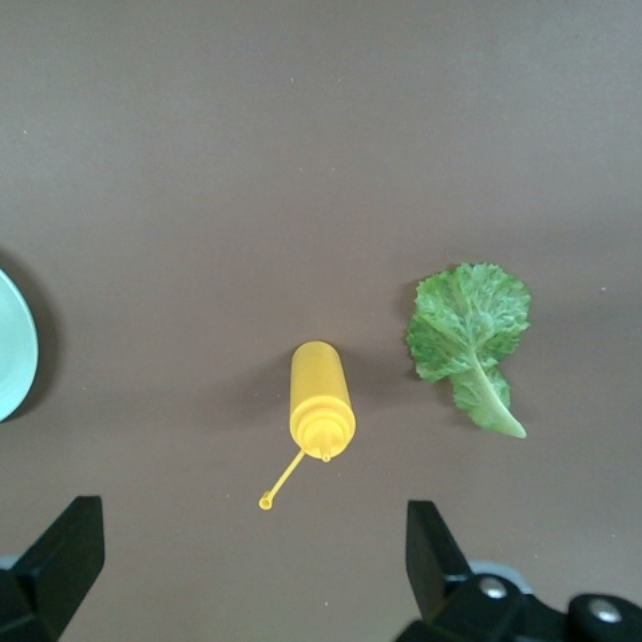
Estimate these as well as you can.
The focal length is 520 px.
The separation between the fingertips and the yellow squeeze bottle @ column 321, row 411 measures 0.204 m.
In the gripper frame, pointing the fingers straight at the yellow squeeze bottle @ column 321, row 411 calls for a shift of 0.033 m to the right and 0.026 m down.
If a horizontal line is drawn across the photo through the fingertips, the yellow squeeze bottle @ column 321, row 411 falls above it.
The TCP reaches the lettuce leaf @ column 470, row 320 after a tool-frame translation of 0.177 m to the right, 0.026 m up and 0.316 m forward.
